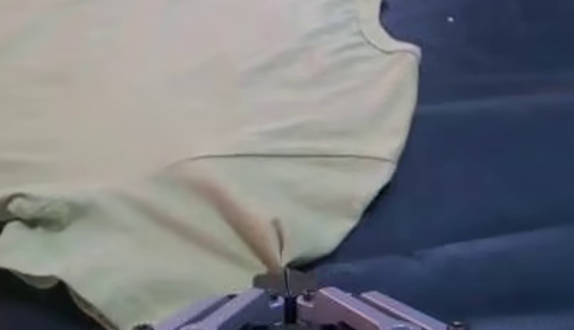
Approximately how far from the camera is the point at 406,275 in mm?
241

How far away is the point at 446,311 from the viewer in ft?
0.739

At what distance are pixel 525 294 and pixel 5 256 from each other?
26.1cm

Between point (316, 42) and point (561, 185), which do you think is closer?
point (561, 185)

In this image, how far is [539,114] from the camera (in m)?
0.335

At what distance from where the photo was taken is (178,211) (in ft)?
0.902

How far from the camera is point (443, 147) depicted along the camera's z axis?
31.3 centimetres

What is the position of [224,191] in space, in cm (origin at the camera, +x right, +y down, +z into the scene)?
(-3.8, 1.6, 28.3)

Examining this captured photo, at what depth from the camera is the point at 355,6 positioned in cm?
46.6

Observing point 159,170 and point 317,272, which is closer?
point 317,272

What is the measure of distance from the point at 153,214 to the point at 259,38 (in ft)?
0.712

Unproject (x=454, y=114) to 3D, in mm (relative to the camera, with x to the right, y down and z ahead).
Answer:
(116, -35, 339)

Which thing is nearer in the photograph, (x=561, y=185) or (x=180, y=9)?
(x=561, y=185)

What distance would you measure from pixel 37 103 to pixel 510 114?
1.160ft

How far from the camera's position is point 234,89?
1.211 ft

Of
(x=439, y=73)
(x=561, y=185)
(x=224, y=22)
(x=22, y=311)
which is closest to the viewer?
(x=22, y=311)

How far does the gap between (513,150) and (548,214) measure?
5.4 centimetres

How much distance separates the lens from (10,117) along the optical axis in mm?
355

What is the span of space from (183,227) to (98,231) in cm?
4.8

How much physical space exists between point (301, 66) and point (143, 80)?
130 millimetres

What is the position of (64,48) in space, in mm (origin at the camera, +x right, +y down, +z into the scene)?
(-209, -109, 437)

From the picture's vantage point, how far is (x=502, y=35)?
41.9cm

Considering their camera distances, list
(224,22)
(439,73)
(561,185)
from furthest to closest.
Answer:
1. (224,22)
2. (439,73)
3. (561,185)
